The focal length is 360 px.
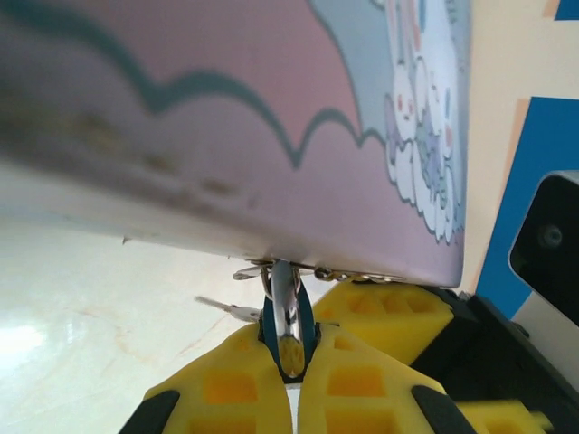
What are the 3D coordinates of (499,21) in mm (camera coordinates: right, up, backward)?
(329, 304, -552)

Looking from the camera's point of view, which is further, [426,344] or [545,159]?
[545,159]

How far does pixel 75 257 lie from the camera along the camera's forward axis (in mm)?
117

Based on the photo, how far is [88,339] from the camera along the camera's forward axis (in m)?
0.13

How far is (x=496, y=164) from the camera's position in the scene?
55.8cm

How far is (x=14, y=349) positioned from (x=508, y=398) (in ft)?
0.54

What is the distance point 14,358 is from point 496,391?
164mm

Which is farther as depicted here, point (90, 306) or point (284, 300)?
point (90, 306)

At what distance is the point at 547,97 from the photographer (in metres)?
0.53

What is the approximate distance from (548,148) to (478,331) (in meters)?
0.52

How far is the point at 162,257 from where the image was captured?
0.15m

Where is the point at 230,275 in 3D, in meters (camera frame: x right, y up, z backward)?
(-0.033, -0.033, -0.195)

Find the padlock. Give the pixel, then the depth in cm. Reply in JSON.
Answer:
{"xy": [304, 318], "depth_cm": 8.3}

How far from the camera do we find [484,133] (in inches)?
22.26

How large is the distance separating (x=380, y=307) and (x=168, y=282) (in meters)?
0.09

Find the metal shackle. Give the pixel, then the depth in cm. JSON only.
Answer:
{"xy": [283, 287], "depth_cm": 7.9}

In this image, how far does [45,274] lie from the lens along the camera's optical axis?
4.33 inches

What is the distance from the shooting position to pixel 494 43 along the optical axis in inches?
21.89

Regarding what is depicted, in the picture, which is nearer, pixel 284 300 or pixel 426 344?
pixel 284 300
